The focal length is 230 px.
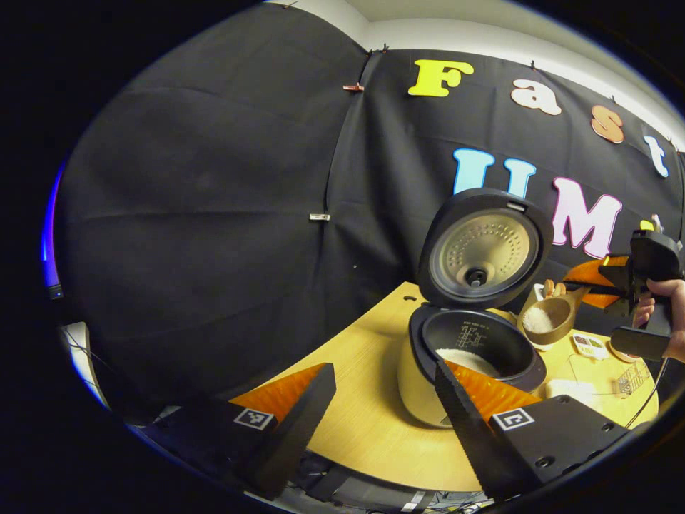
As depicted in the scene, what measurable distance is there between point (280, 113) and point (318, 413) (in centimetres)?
88.5

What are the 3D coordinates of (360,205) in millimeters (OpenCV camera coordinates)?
(74, -256, 971)

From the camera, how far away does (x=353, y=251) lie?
103.1 centimetres

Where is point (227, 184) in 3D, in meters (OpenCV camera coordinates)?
(-0.363, -0.245, 0.606)

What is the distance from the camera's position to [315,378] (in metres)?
0.117

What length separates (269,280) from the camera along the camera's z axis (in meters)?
0.842

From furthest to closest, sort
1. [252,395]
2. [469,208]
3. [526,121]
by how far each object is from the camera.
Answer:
1. [526,121]
2. [469,208]
3. [252,395]

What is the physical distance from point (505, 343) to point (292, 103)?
3.390ft

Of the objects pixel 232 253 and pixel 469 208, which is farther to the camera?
pixel 232 253

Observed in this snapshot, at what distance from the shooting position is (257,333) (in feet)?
2.727

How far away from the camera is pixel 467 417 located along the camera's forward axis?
0.066 metres

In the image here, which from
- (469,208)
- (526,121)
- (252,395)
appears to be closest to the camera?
(252,395)

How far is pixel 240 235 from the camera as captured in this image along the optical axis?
27.41 inches

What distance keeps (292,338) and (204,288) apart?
0.536 m

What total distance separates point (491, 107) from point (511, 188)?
43.4 cm

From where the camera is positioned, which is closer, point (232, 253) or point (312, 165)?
point (232, 253)

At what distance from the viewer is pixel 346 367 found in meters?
0.417

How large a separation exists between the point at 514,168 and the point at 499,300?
648 millimetres

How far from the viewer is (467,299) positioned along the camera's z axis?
1.257ft

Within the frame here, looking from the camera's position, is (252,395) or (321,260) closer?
(252,395)

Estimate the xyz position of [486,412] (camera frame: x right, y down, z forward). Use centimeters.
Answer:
(5.8, 7.9, 6.2)

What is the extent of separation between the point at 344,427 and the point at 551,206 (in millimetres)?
989

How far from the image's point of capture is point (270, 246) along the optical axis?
2.657 feet
